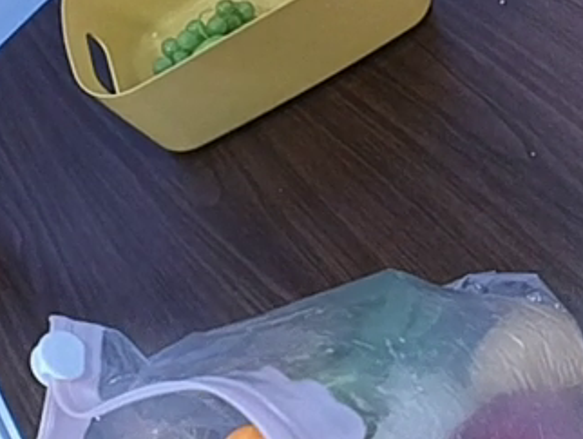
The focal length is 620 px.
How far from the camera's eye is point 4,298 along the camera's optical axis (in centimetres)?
54.5

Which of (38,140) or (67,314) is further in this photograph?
(38,140)

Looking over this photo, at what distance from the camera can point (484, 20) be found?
19.28 inches

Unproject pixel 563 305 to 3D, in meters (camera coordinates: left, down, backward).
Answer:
(-0.181, 0.059, -0.380)

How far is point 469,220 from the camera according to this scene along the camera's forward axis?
16.81 inches

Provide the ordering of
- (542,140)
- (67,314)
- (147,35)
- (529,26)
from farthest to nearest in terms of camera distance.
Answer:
(147,35), (67,314), (529,26), (542,140)

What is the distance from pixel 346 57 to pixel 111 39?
0.233 m

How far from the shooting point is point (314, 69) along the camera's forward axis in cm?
48.7

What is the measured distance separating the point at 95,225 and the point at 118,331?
107mm

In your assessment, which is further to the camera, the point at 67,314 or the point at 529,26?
the point at 67,314

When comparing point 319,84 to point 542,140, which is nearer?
point 542,140

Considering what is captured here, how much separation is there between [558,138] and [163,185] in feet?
1.083

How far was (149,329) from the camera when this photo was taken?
479 mm

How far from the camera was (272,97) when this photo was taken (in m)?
0.498

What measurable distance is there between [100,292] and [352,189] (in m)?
0.231

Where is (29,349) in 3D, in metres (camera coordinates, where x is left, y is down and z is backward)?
(0.235, 0.118, -0.511)

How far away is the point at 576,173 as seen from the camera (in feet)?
1.352

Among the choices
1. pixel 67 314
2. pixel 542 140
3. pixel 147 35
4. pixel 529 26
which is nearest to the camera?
pixel 542 140

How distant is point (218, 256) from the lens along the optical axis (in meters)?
0.485

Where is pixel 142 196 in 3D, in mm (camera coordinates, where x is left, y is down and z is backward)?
(133, -19, -536)

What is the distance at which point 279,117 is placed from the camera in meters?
0.519

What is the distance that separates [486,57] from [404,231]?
0.540 ft

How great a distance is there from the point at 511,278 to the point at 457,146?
0.373 ft
